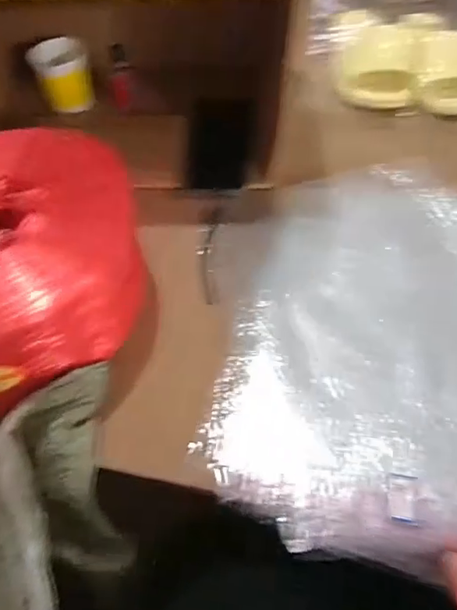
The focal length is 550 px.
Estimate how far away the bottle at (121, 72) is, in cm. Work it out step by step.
Edges: (118, 43), (124, 110)
Physical span ≈ 9.9 cm
Apparent span = √((124 - 118)² + (110 - 43)²) = 67 px
Distance = focal length × physical span / apparent span = 550 × 9.9 / 67 = 81.3 cm
